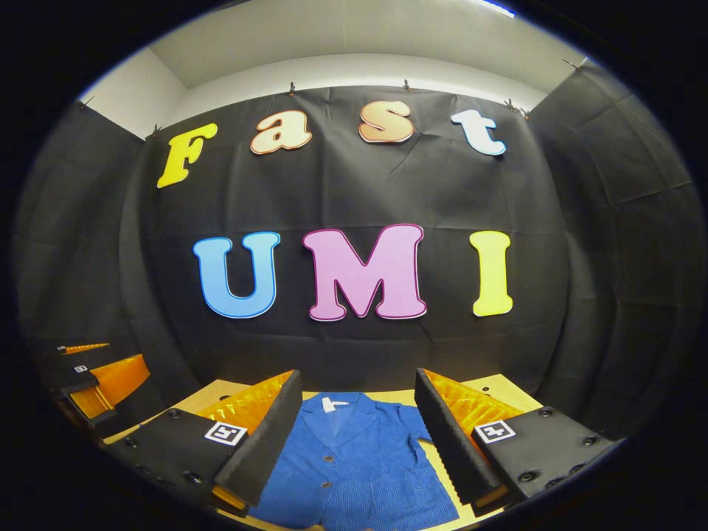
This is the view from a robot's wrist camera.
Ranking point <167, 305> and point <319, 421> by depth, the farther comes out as point <167, 305>.
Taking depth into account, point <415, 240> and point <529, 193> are 55 cm apart.
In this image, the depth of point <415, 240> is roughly 68 cm.
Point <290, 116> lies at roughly 72 cm from the camera.
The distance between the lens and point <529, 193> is 69 cm.
